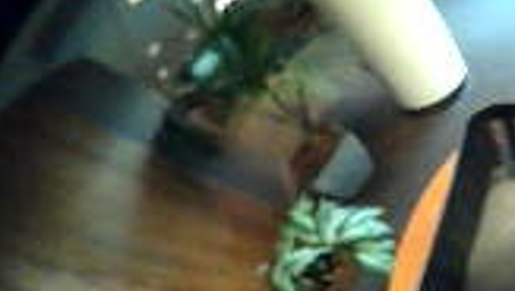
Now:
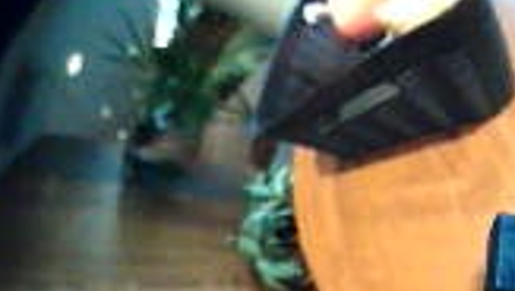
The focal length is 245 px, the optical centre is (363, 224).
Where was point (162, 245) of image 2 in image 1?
[186, 245]
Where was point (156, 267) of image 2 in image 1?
[178, 273]
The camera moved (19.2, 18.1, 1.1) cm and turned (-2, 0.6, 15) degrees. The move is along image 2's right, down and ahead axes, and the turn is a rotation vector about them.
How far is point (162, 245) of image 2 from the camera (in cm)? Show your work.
Match in image 1: (186, 245)
Lens distortion: too large to triangulate
Depth ≈ 100.3 cm
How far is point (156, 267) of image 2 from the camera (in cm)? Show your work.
Match in image 1: (178, 273)
Lens distortion: too large to triangulate
Depth ≈ 84.7 cm
